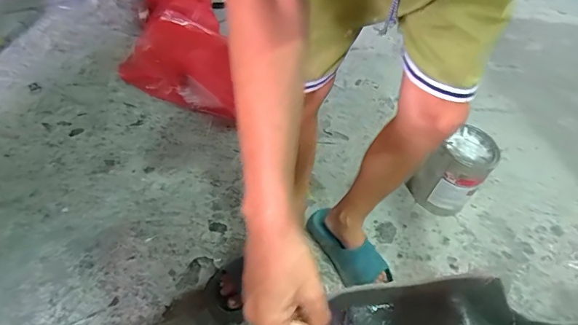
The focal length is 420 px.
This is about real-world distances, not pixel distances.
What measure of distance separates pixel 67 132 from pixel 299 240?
951 mm

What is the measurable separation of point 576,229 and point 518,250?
0.225m

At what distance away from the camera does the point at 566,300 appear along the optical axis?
1.044 m

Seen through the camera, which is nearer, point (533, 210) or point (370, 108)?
point (533, 210)

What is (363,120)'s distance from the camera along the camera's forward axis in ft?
4.426

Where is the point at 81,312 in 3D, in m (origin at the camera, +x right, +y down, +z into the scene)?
(-0.408, 0.296, 0.818)

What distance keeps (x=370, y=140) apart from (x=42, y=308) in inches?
37.44

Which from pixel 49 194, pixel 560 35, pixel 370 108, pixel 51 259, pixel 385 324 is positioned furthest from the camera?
pixel 560 35

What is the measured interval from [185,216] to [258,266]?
0.691 metres

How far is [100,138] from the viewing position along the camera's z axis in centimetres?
112.1

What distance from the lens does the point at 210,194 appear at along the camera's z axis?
3.490 feet

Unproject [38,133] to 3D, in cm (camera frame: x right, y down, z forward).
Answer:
(-64.6, -7.4, 107.5)

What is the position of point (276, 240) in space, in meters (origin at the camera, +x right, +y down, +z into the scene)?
(-0.010, 0.068, 0.363)

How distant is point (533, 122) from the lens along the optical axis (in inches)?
60.46

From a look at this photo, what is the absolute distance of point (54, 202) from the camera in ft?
3.156

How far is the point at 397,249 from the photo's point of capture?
3.485 ft

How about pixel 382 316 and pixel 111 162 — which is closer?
pixel 382 316

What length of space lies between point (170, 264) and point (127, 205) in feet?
0.632

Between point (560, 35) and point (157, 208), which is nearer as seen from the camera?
point (157, 208)

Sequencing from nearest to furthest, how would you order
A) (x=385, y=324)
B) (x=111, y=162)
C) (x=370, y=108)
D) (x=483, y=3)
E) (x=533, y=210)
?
(x=385, y=324) < (x=483, y=3) < (x=111, y=162) < (x=533, y=210) < (x=370, y=108)

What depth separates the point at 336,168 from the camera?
1231 mm

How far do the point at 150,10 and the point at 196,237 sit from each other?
2.886 ft

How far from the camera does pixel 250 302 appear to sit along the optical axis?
36.7cm
